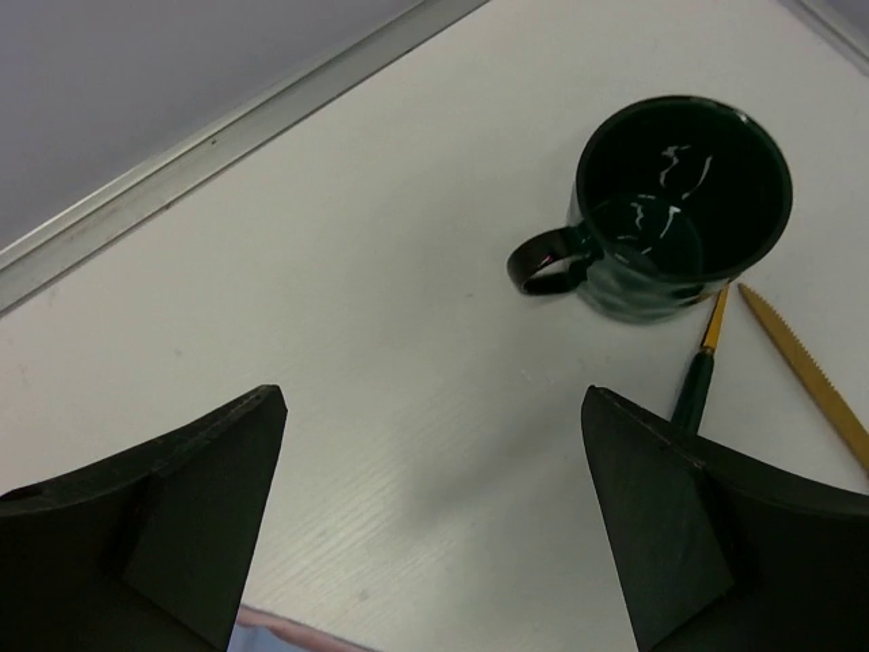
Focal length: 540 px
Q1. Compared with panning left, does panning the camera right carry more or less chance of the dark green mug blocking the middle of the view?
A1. more

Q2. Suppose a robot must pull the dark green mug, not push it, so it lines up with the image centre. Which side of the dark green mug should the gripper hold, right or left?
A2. left

